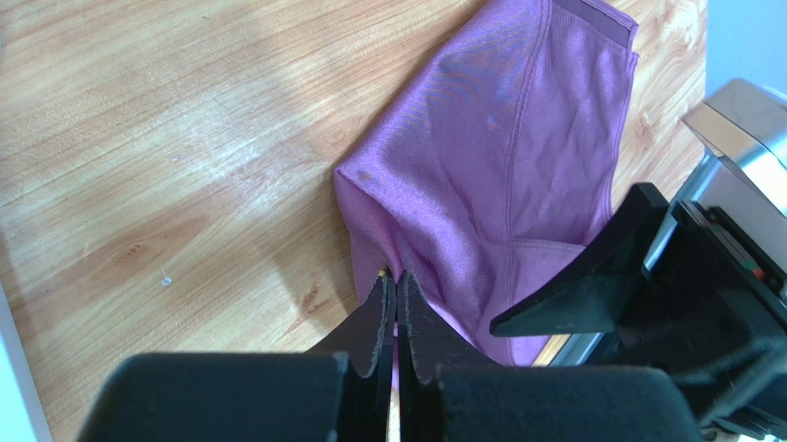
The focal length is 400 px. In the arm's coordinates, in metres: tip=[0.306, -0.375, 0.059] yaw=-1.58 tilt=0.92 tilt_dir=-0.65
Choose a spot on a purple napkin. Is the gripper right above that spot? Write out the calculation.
Purple napkin: at (474, 180)
Going straight down, the gripper lands at: (334, 250)
Error right in the image: about 0.094 m
Error up in the image: about 0.029 m
Image right, in the arm's axes = (cos(yaw), sin(yaw)) = (cos(-1.58), sin(-1.58)) = (-0.009, -1.000)
Image up, in the arm's axes = (-sin(yaw), cos(yaw)) = (1.000, -0.009)
Move = error right * image right + error up * image up = 0.094 * (-0.009, -1.000) + 0.029 * (1.000, -0.009) = (0.028, -0.094) m
Target = tip + move = (0.306, -0.375) + (0.028, -0.094) = (0.334, -0.469) m
Length of the move = sqrt(0.028^2 + (-0.094)^2) = 0.098 m
Lined up (within 0.02 m)? 0.098 >= 0.02, so no
